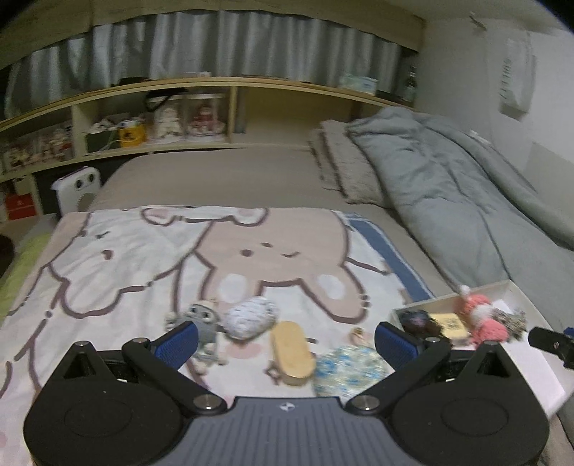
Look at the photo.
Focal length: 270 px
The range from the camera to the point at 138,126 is 912 mm.
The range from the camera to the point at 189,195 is 675 mm.
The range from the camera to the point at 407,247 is 629 mm.
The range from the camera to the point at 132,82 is 746 mm.
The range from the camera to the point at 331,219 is 613 mm.
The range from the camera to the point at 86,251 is 419 mm.
